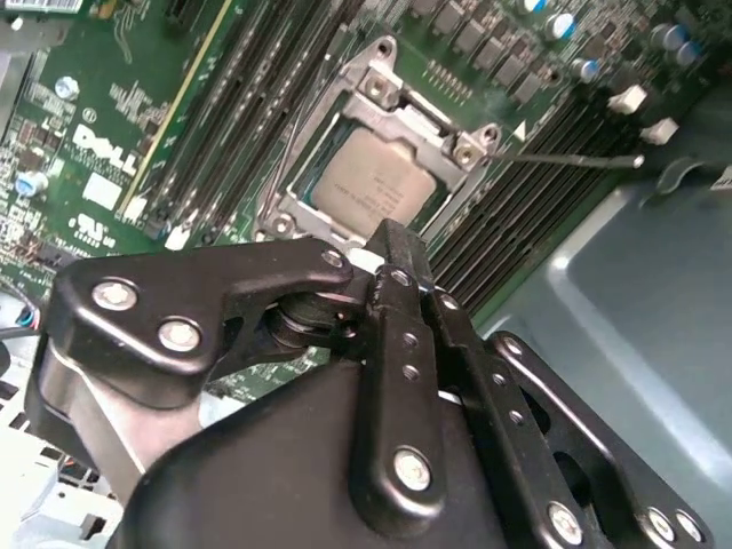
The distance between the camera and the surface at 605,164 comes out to 20.0 centimeters.
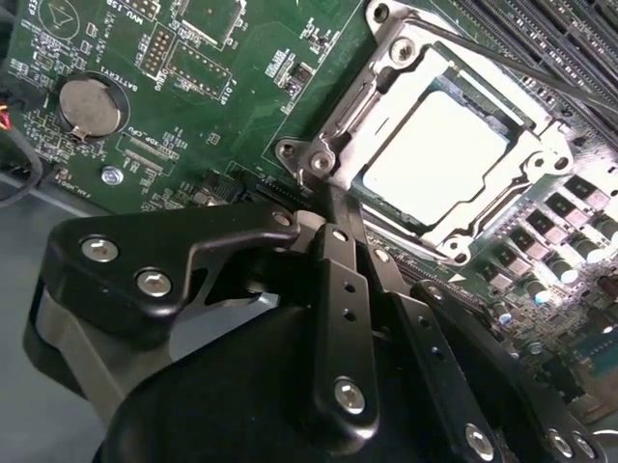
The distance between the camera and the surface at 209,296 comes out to 10.2 centimeters.
